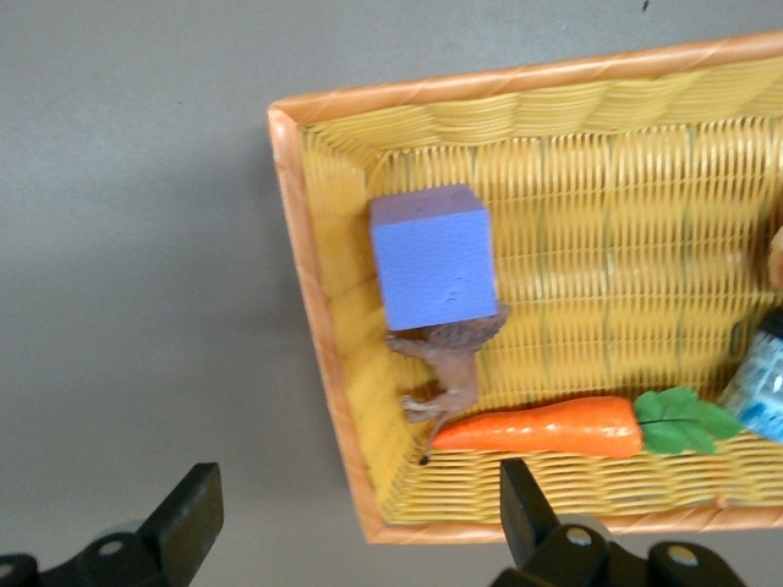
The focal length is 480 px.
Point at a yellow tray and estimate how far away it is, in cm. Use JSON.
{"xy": [627, 171], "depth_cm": 28.6}
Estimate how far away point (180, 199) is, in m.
0.312
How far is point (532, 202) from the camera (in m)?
0.295
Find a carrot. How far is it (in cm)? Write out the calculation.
Position in the image: (600, 427)
Opposite edges: (450, 426), (639, 426)
Span in pixels = 639 - 450 = 189 px
Real span ≈ 12.5 cm
Distance = focal length · real span / span in pixels = 480 · 12.5 / 189 = 31.7 cm
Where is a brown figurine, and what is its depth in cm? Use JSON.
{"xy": [449, 345], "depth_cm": 29.8}
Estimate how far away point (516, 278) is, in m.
0.312
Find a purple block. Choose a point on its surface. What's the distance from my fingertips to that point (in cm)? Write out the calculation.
Where the fingertips would meet: pixel (362, 467), depth ≈ 16.4 cm
Purple block: pixel (431, 232), depth ≈ 23.7 cm
Forward = object depth - fingertip depth = 23.7 - 16.4 = 7.3 cm
Right of the fingertips ≈ 2.9 cm
Down from the fingertips ≈ -9.1 cm
Straight-line distance = √(forward² + right² + down²) = √(7.3² + 2.9² + (-9.1)²) = 12.0 cm
